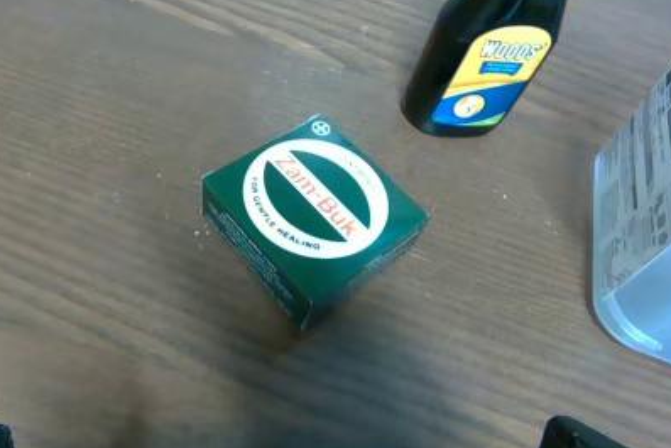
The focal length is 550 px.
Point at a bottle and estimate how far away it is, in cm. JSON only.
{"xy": [494, 32], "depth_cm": 22.1}
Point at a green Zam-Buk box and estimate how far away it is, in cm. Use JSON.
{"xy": [306, 208], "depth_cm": 20.6}
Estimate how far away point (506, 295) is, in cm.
22.8
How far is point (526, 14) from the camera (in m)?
0.216
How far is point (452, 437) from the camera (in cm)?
19.5
